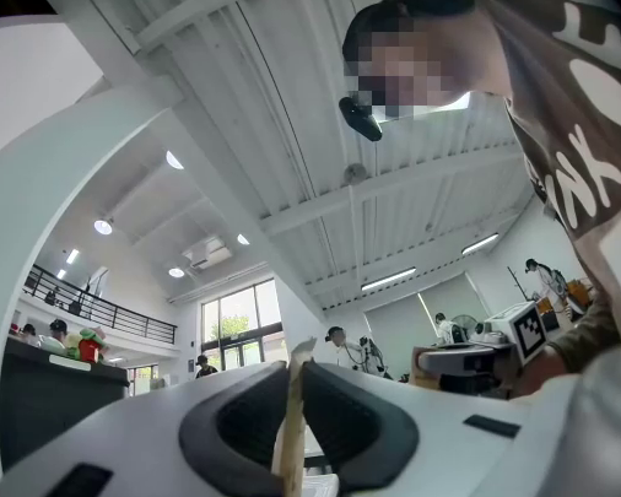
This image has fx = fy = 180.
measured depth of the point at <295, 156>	161.9 centimetres.
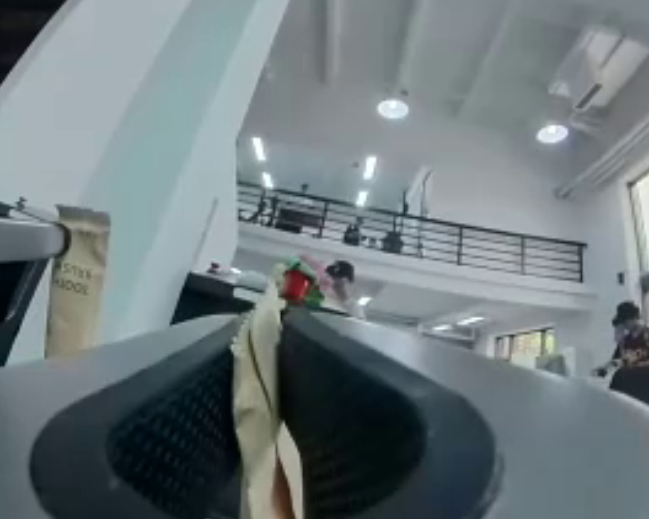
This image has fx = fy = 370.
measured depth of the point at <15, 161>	104.4 centimetres.
